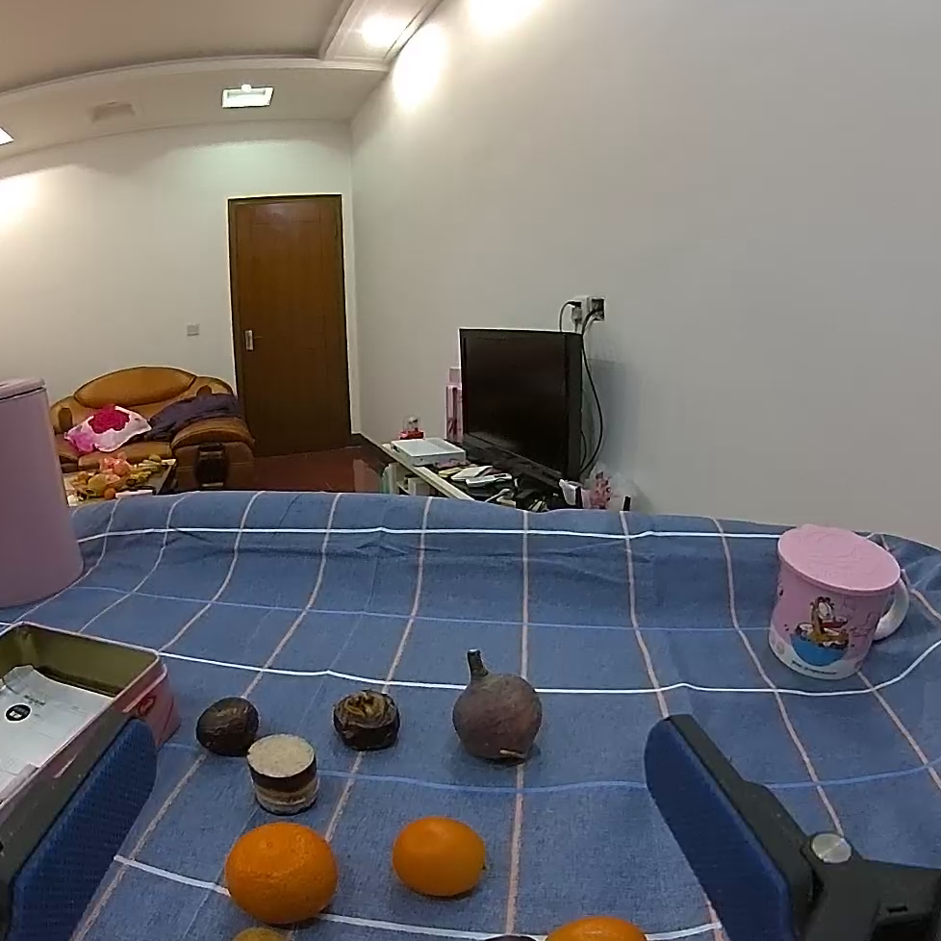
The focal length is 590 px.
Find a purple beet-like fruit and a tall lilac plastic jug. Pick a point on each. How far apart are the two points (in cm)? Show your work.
Purple beet-like fruit: at (496, 716), depth: about 29.6 cm
Tall lilac plastic jug: at (20, 555), depth: about 49.9 cm
Difference in the image plane: about 43.3 cm
Depth difference = 49.9 - 29.6 = 20.3 cm
Straight-line distance = sqrt(difference in the image plane^2 + depth difference^2) = sqrt(43.3^2 + 20.3^2) = 47.8 cm
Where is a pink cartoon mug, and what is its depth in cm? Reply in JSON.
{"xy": [844, 598], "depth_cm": 31.6}
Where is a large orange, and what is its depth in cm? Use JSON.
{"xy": [283, 872], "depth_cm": 20.6}
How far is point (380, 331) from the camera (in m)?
3.82
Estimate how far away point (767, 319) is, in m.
1.04
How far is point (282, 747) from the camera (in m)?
0.28
